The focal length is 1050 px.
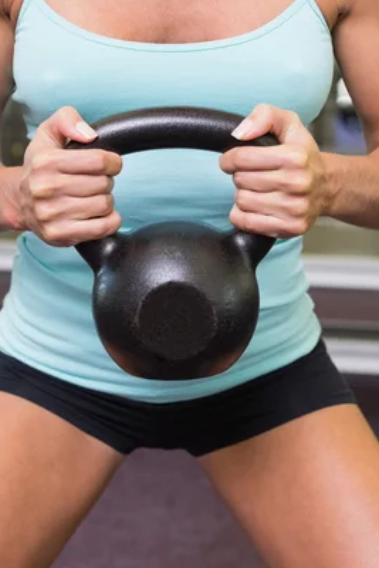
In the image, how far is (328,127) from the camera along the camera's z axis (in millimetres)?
6218

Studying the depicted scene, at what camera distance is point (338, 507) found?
1.10 metres

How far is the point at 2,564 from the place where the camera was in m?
1.06

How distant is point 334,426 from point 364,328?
1.85m

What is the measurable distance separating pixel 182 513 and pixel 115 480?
253 millimetres

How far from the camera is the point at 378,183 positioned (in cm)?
109

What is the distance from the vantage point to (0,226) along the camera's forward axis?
43.2 inches

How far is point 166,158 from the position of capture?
1125 millimetres

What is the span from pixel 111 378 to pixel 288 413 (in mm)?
202

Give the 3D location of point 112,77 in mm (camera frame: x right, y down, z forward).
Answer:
(-80, -214, 1078)

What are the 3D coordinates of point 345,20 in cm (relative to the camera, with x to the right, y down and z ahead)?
(18, -30, 117)

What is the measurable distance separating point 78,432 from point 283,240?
32 centimetres

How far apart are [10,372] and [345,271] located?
1.81 metres

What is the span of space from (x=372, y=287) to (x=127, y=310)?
2.12 metres

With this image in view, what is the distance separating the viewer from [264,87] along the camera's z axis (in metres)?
1.08

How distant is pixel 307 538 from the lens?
1.11 m

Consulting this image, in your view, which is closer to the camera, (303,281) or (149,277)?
(149,277)

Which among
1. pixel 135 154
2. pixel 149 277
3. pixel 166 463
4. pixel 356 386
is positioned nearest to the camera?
pixel 149 277

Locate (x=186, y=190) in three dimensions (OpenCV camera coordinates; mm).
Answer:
(-3, -100, 1127)

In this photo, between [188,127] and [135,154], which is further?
[135,154]

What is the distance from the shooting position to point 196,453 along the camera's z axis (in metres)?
1.24

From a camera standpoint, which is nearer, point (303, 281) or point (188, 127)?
point (188, 127)

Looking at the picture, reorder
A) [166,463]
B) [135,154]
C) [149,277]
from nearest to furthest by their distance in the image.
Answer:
[149,277] → [135,154] → [166,463]
